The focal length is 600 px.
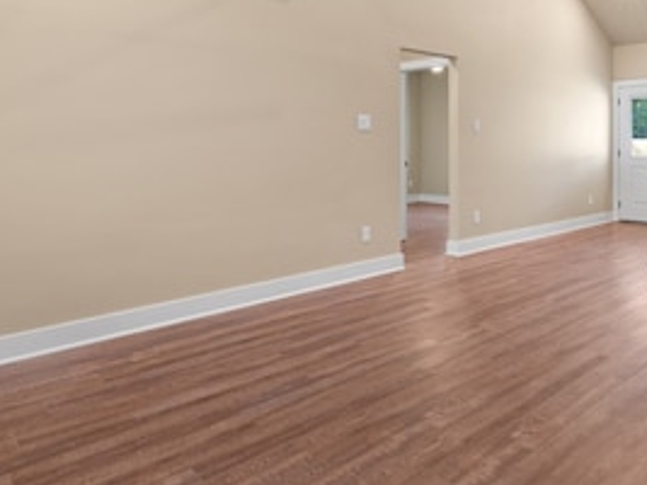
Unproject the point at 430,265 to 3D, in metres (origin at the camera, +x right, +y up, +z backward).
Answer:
(1.08, -0.19, -5.86)

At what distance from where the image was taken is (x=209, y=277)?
14.5ft

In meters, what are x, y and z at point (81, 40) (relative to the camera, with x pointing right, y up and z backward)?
(-1.43, 1.25, -3.71)

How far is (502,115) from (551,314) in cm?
321

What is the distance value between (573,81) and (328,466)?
268 inches

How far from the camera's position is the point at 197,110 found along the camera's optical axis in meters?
4.21

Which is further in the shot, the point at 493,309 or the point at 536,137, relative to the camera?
the point at 536,137

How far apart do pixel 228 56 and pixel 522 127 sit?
397 centimetres

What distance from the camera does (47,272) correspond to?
12.5 ft

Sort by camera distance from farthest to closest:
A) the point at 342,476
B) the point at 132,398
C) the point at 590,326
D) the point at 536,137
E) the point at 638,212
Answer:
the point at 638,212 → the point at 536,137 → the point at 590,326 → the point at 132,398 → the point at 342,476

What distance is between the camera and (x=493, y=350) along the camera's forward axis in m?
3.45

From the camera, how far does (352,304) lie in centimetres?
455

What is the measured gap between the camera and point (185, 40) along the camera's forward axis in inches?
161

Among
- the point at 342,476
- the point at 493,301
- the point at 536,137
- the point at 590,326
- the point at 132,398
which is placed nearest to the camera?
the point at 342,476

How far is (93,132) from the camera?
384 centimetres

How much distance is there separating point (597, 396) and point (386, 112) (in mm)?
3236

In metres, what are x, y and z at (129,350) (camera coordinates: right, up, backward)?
(-1.09, -0.59, -3.82)

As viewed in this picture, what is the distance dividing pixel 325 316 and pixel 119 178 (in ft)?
5.32

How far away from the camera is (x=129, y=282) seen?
13.5 ft

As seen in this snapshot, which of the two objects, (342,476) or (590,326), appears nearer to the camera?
(342,476)

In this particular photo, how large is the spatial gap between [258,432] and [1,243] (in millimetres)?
1955

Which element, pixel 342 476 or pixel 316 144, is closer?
pixel 342 476

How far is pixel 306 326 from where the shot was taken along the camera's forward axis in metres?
4.09
